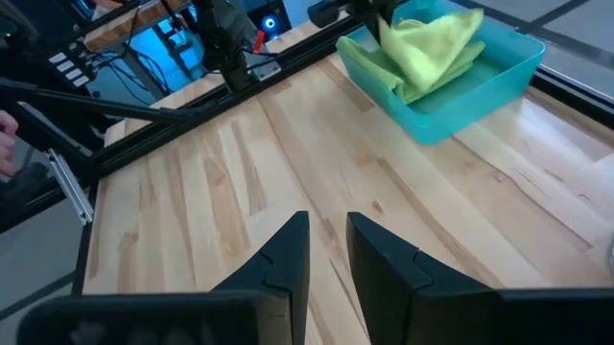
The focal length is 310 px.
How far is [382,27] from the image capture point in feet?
1.475

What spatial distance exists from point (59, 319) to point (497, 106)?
0.499 m

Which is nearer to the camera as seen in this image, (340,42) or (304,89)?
(340,42)

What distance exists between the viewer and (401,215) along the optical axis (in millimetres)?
380

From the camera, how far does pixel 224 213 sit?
1.560 feet

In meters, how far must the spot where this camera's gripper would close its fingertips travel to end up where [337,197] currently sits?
0.319

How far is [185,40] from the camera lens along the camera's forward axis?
267.8cm

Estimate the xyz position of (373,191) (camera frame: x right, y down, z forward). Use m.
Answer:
(0.090, 0.027, 0.413)

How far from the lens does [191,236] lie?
1.537 ft

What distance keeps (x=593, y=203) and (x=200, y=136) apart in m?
0.599

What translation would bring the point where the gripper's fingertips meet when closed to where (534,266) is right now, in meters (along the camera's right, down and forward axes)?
(0.213, 0.075, 0.192)

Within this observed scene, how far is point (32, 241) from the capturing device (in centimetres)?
196.3

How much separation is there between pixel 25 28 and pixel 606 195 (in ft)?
6.338

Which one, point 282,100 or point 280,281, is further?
point 282,100

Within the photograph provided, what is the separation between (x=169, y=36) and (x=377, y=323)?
3008mm

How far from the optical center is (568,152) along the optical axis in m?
0.359

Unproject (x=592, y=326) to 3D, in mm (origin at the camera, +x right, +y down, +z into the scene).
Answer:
(33, 18, 36)

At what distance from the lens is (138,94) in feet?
5.411

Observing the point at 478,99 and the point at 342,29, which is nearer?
the point at 478,99

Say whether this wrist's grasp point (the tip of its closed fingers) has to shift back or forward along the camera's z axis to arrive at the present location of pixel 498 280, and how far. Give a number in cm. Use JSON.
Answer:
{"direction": "forward", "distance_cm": 19.5}

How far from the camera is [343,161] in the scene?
46.2 cm

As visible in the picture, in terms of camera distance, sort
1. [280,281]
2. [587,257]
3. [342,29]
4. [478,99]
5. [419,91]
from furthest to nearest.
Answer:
[342,29] > [419,91] > [478,99] > [587,257] > [280,281]

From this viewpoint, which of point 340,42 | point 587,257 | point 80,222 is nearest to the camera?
point 587,257

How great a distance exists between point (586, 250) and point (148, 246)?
1.797 ft

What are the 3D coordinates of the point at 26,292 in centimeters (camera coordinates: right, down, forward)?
(-152.1, 66.6, 169.0)

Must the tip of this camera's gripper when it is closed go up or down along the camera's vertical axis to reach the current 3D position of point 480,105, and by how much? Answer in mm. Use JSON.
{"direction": "up", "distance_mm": 104}

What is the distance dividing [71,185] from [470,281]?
689mm
